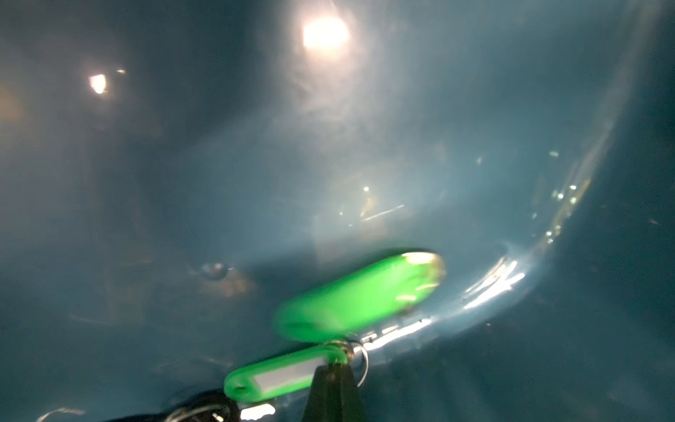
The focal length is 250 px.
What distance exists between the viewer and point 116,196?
6.0cm

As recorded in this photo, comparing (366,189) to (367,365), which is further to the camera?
(367,365)

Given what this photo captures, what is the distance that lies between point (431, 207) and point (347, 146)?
0.031m

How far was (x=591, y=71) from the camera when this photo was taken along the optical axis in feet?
0.207

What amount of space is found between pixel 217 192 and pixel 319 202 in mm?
27

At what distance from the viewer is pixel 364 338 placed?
0.108m

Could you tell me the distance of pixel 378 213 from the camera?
0.074 meters

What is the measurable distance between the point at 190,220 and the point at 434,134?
69 mm

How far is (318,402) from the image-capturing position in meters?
0.072

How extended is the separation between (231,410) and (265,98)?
0.408ft

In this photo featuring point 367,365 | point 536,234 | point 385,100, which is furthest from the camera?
point 367,365

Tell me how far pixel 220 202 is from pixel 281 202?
1.6 centimetres

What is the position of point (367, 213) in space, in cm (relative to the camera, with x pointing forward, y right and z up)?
(7.3, 0.9, -0.1)

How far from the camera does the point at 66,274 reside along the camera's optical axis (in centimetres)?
5.9

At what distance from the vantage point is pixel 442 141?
0.217ft

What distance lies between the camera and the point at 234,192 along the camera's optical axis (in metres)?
0.065

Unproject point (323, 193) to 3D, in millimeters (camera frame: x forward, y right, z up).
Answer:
(69, -4, 4)

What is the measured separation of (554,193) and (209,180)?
0.332 ft

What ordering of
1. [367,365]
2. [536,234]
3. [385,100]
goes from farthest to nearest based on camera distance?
[367,365] → [536,234] → [385,100]

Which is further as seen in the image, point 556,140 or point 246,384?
point 246,384

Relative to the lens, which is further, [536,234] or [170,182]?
[536,234]

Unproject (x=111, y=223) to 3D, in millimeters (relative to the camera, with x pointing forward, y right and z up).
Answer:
(57, -53, -3)

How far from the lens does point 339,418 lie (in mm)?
68
